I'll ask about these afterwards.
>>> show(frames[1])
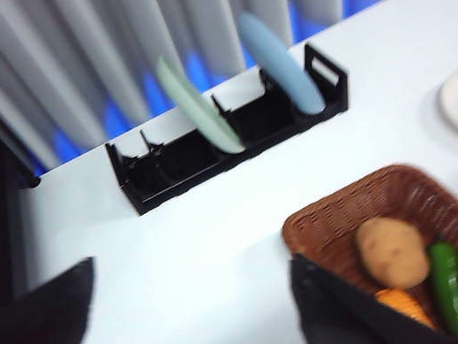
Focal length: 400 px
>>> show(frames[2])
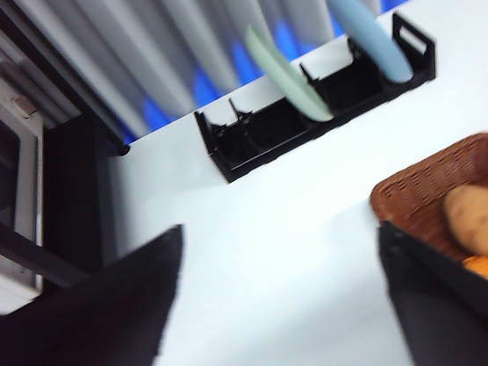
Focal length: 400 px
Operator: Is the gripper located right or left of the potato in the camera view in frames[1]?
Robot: left
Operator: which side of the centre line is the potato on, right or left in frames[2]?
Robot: right
